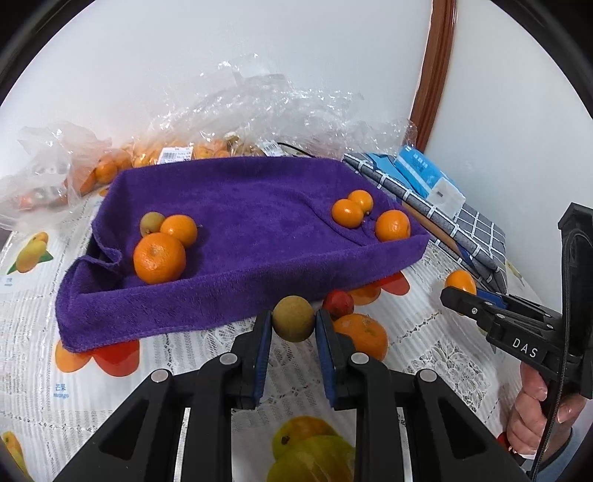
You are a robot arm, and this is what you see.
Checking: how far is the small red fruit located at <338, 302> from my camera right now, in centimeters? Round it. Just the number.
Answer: 16
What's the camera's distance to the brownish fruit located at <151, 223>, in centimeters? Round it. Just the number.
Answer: 17
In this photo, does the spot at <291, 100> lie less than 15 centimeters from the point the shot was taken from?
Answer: no
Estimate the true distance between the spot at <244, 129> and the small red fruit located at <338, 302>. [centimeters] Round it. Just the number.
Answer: 34
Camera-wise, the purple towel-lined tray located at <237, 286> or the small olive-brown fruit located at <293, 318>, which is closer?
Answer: small olive-brown fruit
